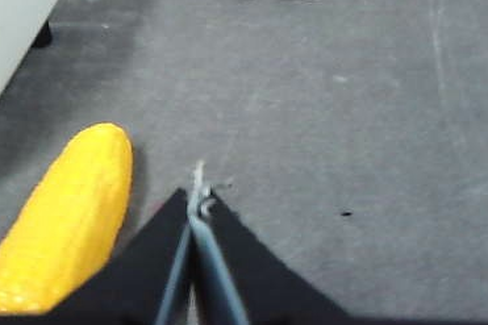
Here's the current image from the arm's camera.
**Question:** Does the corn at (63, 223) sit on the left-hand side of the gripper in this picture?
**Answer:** yes

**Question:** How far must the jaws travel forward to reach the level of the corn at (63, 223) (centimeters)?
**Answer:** 9.0 centimeters

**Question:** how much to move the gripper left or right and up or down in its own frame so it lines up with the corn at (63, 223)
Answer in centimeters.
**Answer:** 5.4 centimeters left, 6.7 centimeters down

